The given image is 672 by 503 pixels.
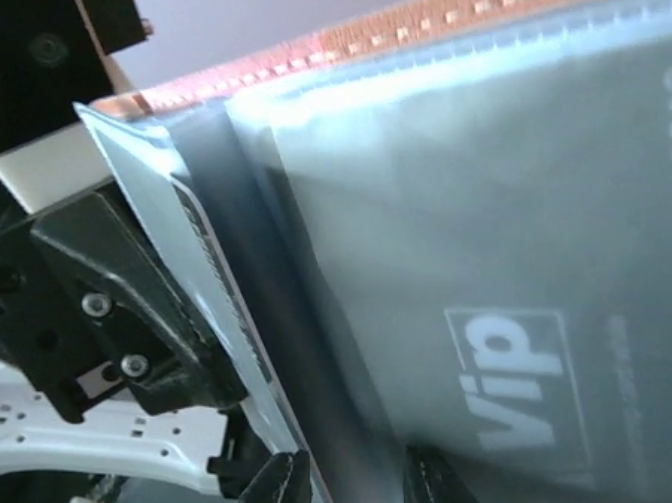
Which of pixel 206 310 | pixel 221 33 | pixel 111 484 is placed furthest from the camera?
pixel 111 484

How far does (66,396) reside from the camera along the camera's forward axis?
0.602 feet

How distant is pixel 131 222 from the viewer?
0.152 m

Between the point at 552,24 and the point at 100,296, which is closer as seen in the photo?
the point at 552,24

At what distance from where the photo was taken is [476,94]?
52mm

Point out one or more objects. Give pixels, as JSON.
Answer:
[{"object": "dark credit card", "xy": [553, 293]}]

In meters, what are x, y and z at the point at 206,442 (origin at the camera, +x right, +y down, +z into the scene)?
(-0.100, 0.148, 0.448)

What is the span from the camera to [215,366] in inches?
4.39

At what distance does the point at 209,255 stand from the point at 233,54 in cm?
58.1

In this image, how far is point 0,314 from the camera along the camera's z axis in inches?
6.68

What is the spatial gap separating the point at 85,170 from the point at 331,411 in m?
0.123

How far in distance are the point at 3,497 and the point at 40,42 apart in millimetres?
4085

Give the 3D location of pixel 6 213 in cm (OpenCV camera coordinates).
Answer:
(-12.7, -1.5, 22.9)

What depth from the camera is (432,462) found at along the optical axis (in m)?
0.083

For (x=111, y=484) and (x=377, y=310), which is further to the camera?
(x=111, y=484)

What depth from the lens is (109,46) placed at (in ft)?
0.559

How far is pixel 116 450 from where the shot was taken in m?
0.438

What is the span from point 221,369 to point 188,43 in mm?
554
